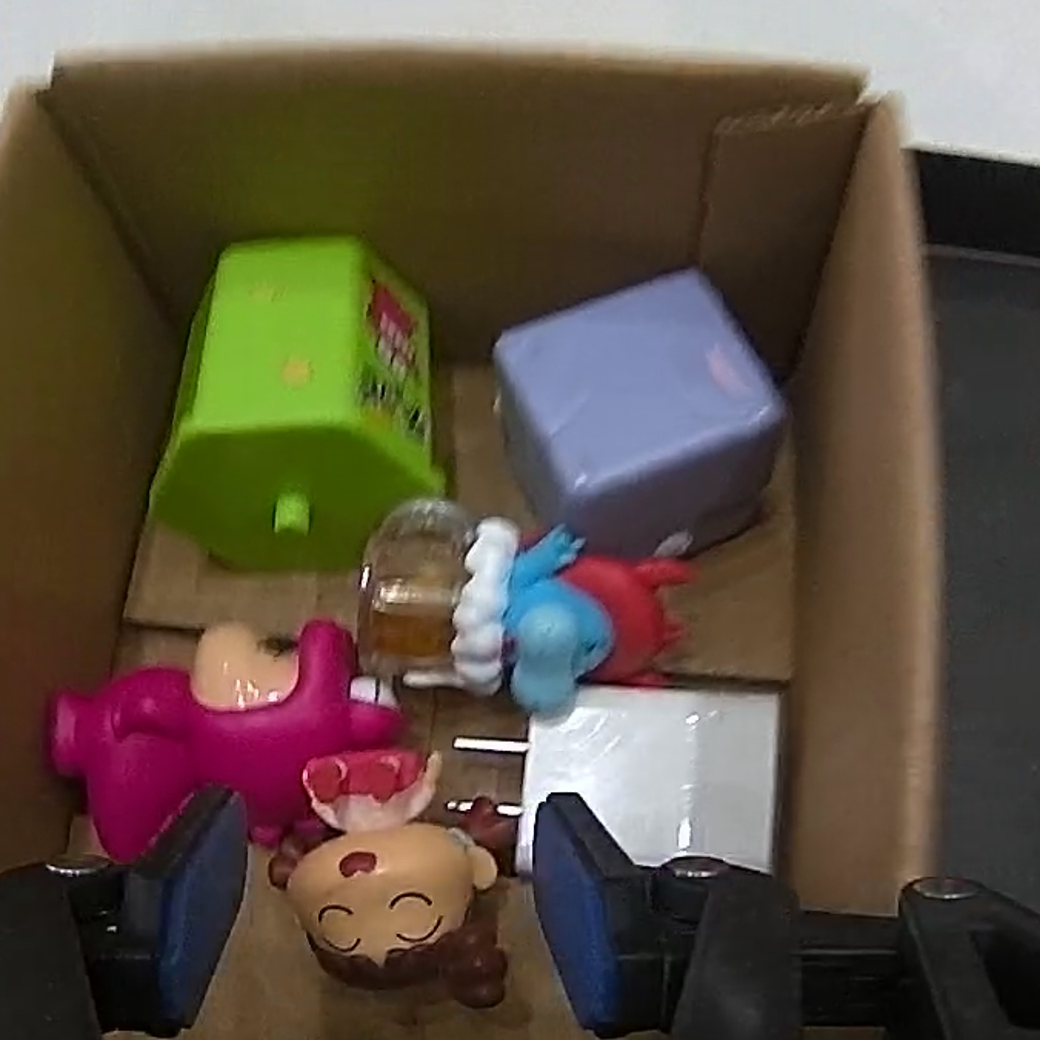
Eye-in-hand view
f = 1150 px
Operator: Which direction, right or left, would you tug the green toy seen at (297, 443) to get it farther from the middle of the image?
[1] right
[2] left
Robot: 2
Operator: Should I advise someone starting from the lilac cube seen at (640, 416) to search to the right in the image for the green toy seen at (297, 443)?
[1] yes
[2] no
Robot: 2
